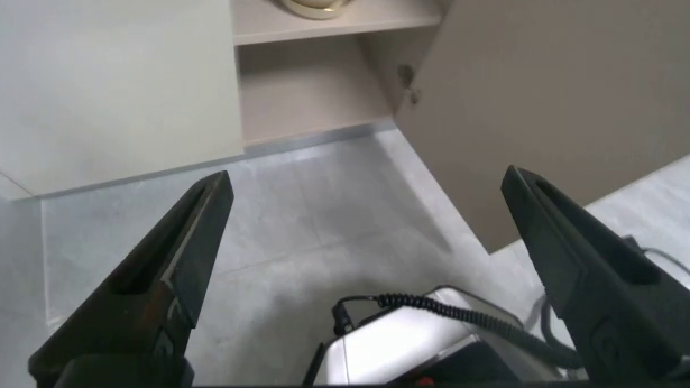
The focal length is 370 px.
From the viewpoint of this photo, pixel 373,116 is 87.9 centimetres away.
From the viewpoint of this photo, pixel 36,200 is 71.3 centimetres away.
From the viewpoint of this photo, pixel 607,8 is 43.4 centimetres away.
